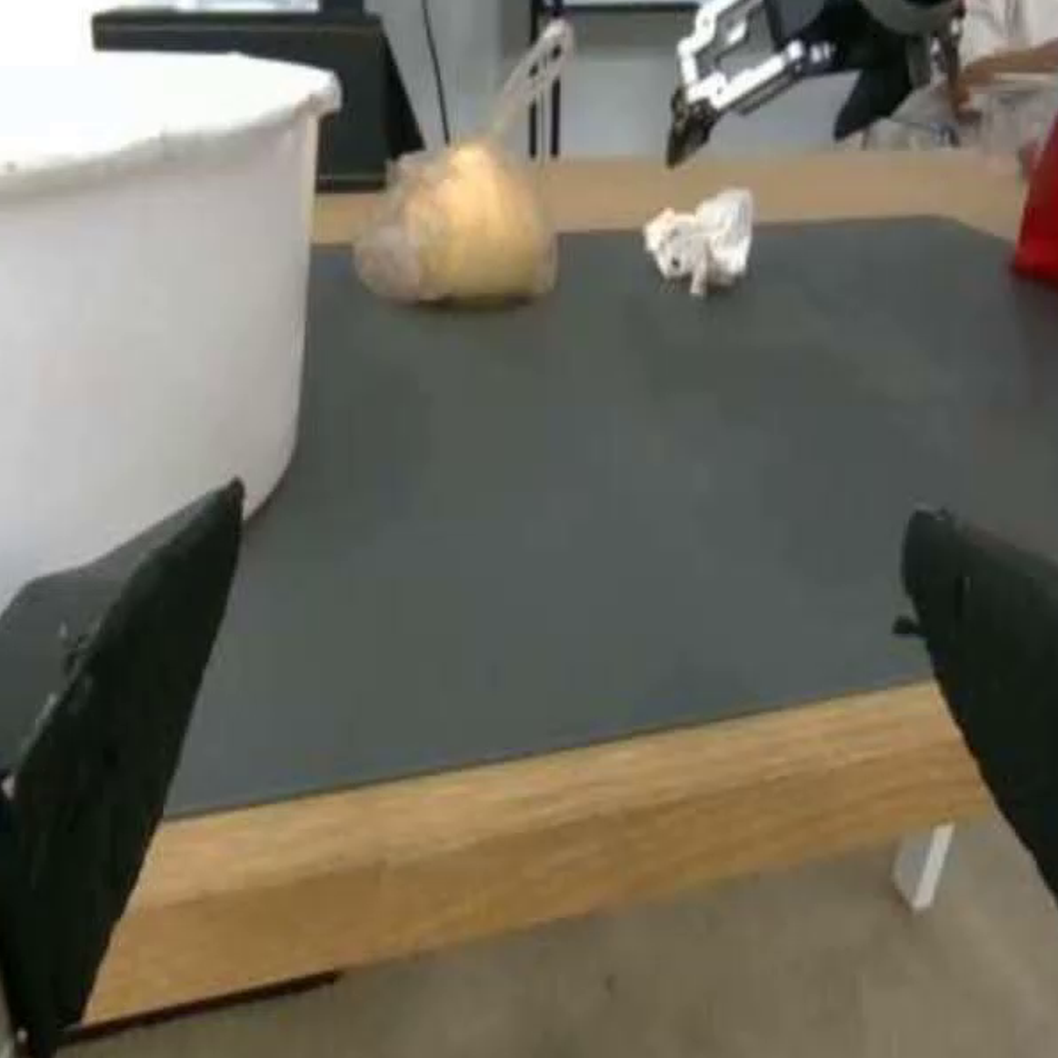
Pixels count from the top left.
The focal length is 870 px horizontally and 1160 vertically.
Would you mind estimating how wide the white tissue is? (in centimetres) A rough figure will do. Answer: 5 cm
Next, the distance between the small bag @ 460,229 and the white tissue @ 702,247. (in centimetres) A rough figure will do. Answer: 13 cm
